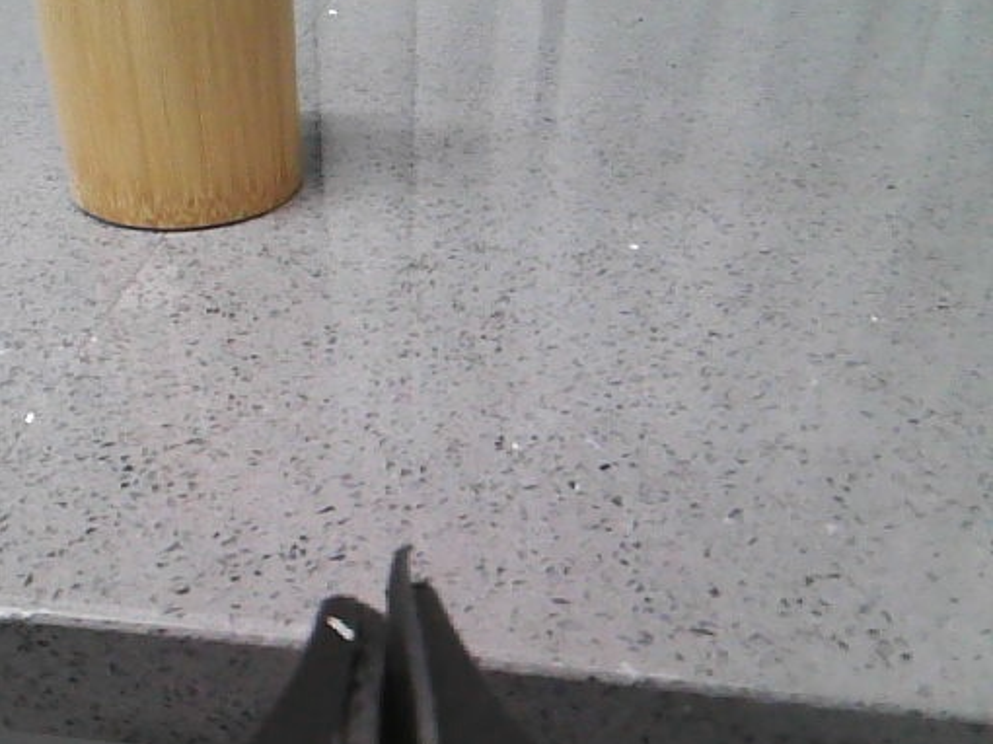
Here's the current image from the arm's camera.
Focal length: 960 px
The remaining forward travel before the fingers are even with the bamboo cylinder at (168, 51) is 19.6 cm.
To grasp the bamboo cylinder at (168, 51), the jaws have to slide left.
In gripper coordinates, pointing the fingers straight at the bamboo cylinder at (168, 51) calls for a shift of 6.0 cm to the left and 6.8 cm up.
